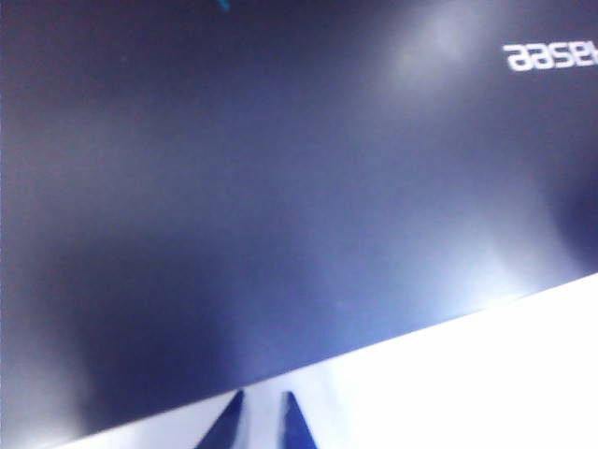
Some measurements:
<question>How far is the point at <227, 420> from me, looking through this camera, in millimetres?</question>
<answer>about 83 millimetres</answer>
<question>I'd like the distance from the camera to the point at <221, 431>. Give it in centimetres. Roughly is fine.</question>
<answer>about 8 centimetres</answer>
